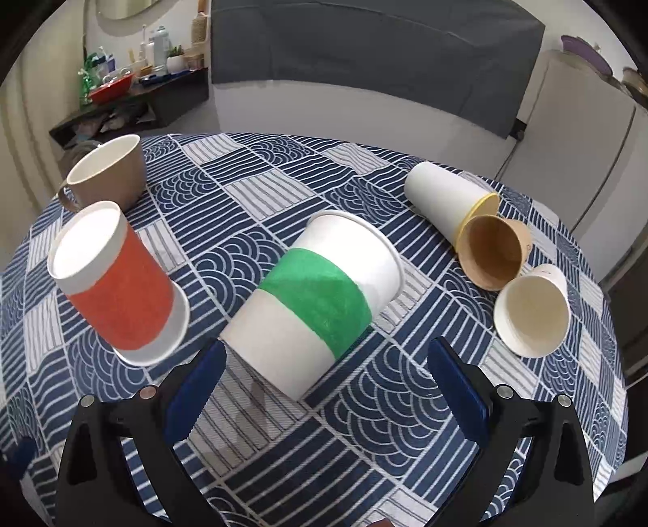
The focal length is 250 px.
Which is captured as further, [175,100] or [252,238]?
[175,100]

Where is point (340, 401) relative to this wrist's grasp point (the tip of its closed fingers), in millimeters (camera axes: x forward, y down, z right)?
(10, 44, 10)

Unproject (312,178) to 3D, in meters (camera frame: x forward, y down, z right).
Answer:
(0.278, -0.107, -0.012)

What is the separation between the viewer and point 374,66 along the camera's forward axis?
23.45 inches

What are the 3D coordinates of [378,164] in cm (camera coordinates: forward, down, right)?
(32.4, -14.8, 7.9)

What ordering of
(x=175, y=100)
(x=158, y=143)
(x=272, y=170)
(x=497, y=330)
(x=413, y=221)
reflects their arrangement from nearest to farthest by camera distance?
(x=497, y=330) < (x=413, y=221) < (x=272, y=170) < (x=158, y=143) < (x=175, y=100)

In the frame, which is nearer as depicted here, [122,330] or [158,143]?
[122,330]

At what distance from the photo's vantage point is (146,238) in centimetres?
19.4

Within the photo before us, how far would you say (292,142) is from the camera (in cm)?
33.4

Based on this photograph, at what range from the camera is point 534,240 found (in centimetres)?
28.6

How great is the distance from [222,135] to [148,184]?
0.153 m

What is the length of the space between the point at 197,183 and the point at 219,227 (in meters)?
0.088

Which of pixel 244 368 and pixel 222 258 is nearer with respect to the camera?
pixel 244 368

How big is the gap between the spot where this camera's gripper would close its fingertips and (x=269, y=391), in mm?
51

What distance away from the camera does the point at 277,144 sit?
321mm

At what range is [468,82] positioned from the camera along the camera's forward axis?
0.570m

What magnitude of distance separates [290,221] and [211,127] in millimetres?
879

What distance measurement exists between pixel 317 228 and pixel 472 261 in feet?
0.583

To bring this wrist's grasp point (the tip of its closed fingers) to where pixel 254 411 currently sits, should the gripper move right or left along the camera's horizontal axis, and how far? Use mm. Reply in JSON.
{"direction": "left", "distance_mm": 42}

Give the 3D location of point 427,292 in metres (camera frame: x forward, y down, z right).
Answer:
(0.198, 0.019, 0.089)

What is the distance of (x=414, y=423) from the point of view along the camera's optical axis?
13.2 cm

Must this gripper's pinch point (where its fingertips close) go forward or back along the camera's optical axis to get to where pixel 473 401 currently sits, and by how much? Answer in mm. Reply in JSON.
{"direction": "back", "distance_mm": 65}

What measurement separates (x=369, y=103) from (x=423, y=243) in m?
0.724

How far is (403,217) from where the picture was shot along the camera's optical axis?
25.5cm

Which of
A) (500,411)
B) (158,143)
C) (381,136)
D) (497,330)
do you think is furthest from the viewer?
(381,136)

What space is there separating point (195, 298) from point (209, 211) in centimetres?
10.1

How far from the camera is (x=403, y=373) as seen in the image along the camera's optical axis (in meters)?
0.153
